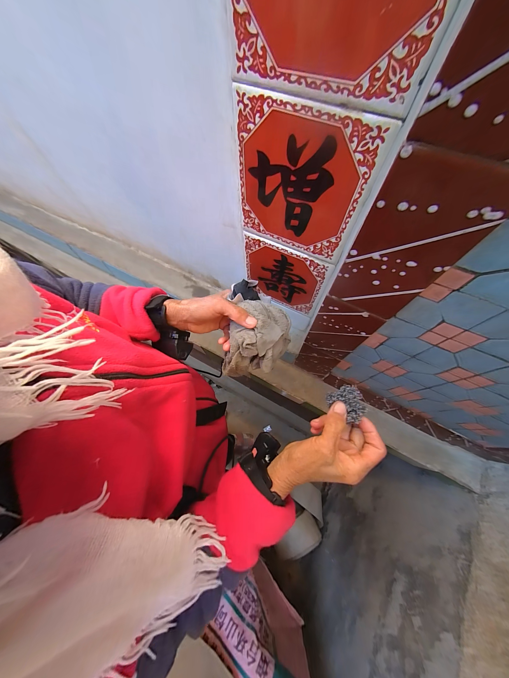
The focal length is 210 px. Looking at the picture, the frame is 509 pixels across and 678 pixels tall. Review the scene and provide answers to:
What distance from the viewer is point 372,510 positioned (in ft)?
2.369

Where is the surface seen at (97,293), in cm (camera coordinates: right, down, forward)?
(-23.1, -6.7, 31.5)

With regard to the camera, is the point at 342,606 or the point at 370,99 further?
the point at 342,606

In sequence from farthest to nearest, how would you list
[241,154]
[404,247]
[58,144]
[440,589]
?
1. [440,589]
2. [58,144]
3. [241,154]
4. [404,247]

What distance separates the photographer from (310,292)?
0.369 metres

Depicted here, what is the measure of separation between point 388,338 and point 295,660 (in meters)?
0.877

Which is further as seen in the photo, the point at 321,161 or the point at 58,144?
the point at 58,144

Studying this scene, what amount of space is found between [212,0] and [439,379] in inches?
17.06

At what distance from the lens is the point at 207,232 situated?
38.2 centimetres

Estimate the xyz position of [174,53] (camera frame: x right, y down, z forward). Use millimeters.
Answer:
(-78, -281, 210)

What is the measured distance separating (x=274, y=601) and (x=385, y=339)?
0.864 metres

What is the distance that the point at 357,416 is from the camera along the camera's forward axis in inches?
10.00

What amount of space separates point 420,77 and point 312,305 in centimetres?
28.2

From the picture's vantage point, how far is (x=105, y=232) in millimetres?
609

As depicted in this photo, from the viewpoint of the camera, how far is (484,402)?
0.283m

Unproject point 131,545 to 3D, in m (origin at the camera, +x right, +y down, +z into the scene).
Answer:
(-0.062, 0.104, 0.108)

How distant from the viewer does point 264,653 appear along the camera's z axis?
48.8cm

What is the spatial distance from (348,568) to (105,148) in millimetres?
1202

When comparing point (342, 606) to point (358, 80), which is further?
point (342, 606)

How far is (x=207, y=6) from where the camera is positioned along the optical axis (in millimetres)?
160

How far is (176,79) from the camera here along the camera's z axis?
225 mm

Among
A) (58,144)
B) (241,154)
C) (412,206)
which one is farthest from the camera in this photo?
(58,144)

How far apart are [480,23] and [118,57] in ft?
1.098
